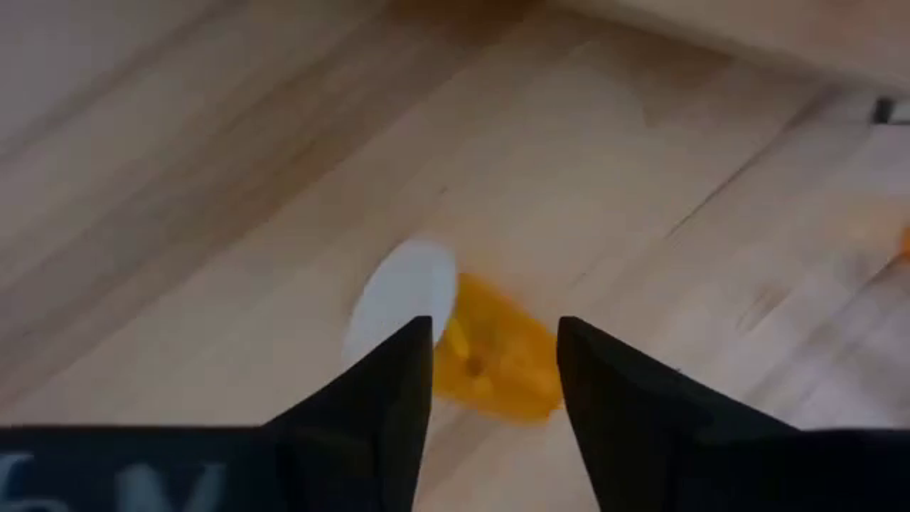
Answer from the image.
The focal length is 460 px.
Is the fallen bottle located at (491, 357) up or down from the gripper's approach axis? down
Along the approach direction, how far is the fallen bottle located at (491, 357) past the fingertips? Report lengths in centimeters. approximately 5.8 centimeters
